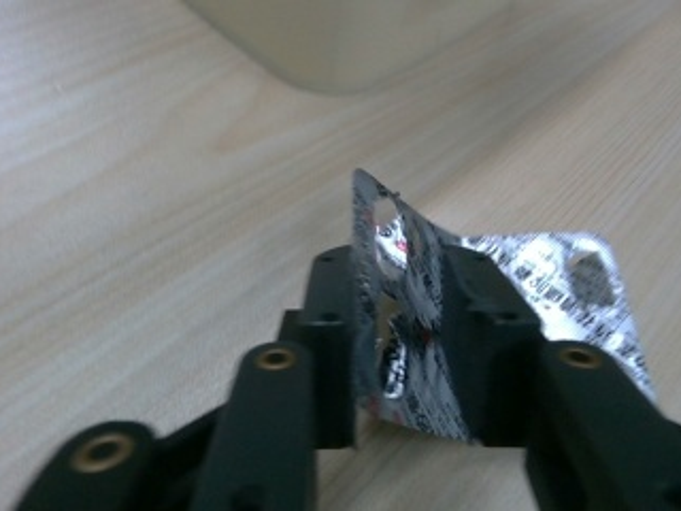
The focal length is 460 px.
Operator: How long would a straight line from the worktop seen at x=71, y=160 to the blister pack seen at x=422, y=309 be?
Robot: 11.6 cm.
Operator: How far apart, point to point, are point x=567, y=137 and point x=571, y=375?
Robot: 13.9 cm.
Operator: Depth to point x=582, y=220, please.
Robot: 15.3 cm.
Operator: Give me the range from the camera to the blister pack seen at x=422, y=309.
Robot: 9.5 cm.
Operator: Under 35 cm from the camera, the worktop seen at x=71, y=160? Answer yes or no.
Robot: Yes.
Operator: Distance of point x=403, y=367 from the lens?
Robot: 9.1 cm.
Operator: How far away from the viewer does point x=52, y=143 sit?
Robot: 14.5 cm.
